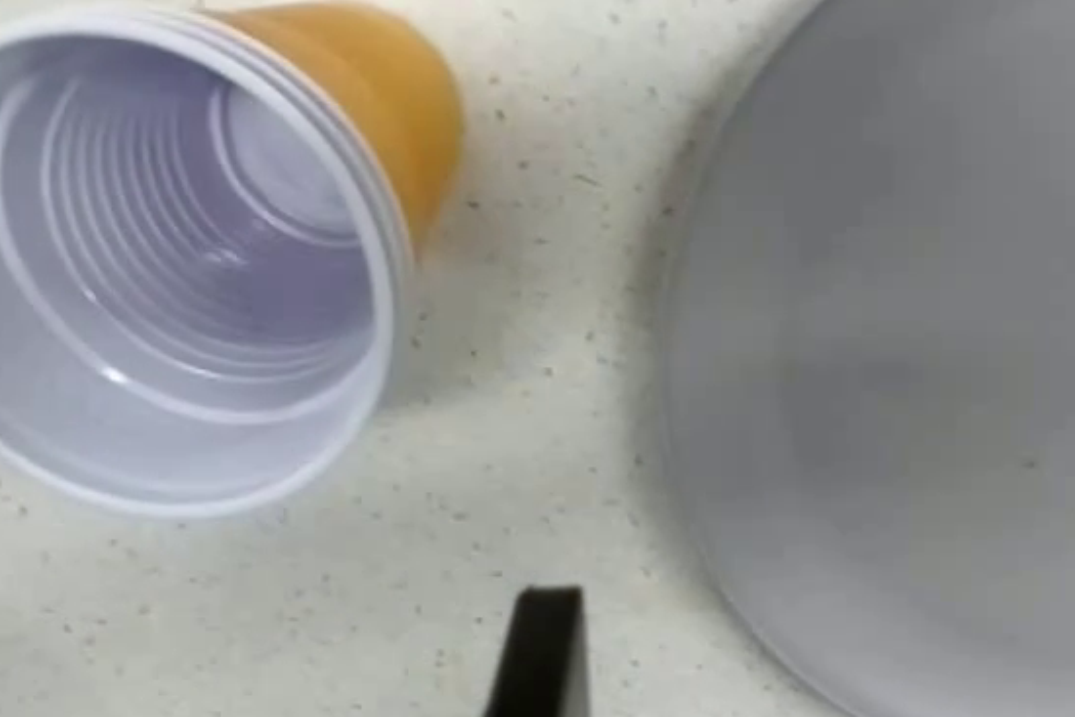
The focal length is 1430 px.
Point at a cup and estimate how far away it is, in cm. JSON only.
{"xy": [165, 172], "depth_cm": 32.2}
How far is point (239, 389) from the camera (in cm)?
28.7
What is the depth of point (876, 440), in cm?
39.1
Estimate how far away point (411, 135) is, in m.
0.304
